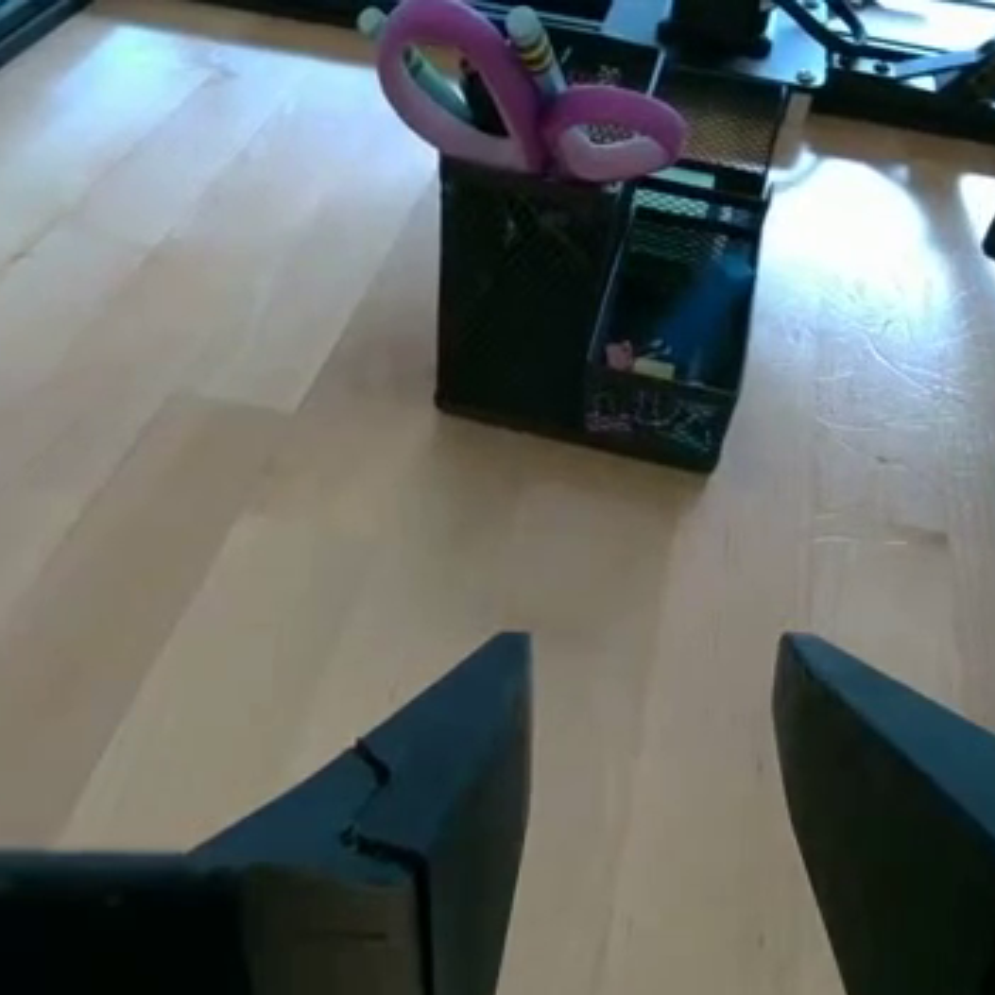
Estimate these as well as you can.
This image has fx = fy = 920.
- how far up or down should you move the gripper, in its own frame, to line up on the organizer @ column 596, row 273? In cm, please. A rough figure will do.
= up 3
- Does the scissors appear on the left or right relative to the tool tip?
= left
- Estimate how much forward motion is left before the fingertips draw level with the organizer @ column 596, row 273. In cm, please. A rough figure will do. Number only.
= 20
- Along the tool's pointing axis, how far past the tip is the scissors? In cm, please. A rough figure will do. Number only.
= 16
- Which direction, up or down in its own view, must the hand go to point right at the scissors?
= up
